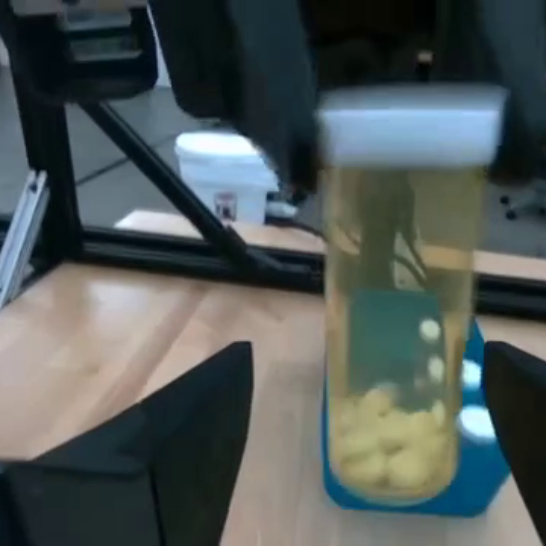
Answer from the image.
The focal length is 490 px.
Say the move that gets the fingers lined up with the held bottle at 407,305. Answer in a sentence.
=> To center the held bottle at 407,305 on the tool axis, the gripper moves 0.2 cm to the right and 2.6 cm up.
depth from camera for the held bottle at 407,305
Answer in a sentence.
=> From where the picture was taken, the held bottle at 407,305 is about 7.3 cm away.
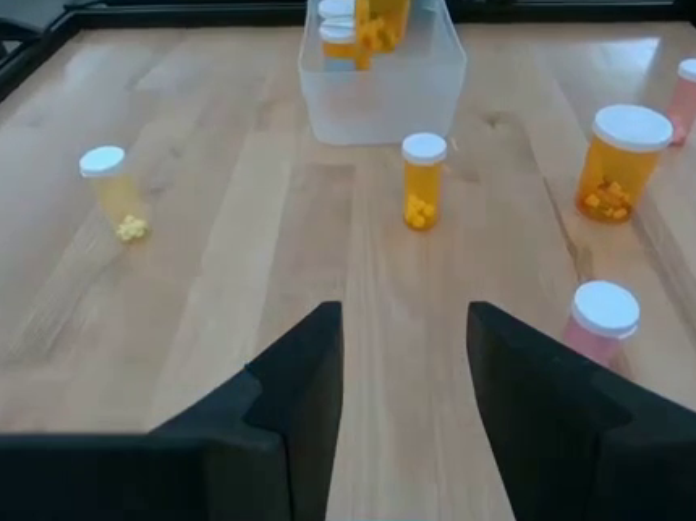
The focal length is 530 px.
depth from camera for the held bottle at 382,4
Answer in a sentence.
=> From where the picture was taken, the held bottle at 382,4 is about 36.1 cm away.
